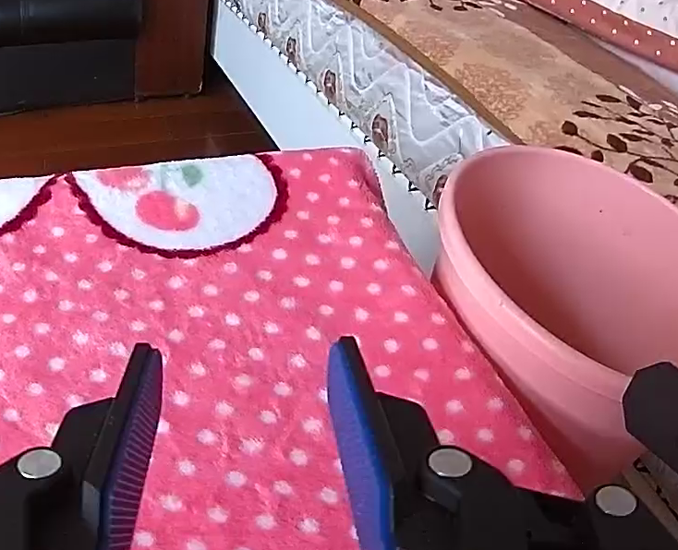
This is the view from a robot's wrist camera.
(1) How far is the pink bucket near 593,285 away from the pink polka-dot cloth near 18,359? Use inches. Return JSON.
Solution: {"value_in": 16.0}
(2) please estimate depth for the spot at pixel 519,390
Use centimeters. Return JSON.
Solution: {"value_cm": 27.3}
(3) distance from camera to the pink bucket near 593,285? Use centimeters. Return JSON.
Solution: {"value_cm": 43.2}
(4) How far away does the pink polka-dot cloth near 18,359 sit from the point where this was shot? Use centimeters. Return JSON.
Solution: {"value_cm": 21.7}
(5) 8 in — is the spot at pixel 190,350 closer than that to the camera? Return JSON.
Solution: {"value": false}
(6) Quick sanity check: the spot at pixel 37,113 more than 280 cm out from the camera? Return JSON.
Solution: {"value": false}
